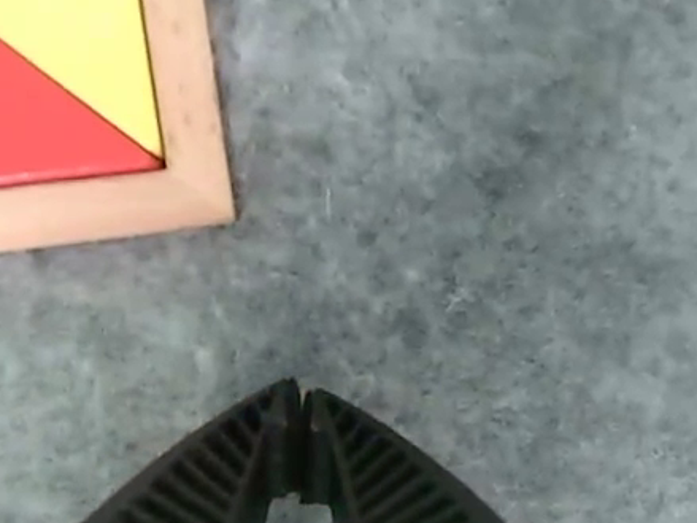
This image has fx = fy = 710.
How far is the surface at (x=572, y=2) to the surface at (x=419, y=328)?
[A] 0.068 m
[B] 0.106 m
[A] 0.068 m
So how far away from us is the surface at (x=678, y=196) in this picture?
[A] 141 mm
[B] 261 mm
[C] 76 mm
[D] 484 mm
[A] 141 mm
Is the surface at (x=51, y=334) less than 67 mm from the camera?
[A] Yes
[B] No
[B] No
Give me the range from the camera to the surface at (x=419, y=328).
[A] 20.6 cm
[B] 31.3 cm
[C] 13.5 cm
[C] 13.5 cm
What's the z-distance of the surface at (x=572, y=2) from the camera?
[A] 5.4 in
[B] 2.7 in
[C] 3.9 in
[A] 5.4 in
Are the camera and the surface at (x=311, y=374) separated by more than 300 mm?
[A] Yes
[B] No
[B] No
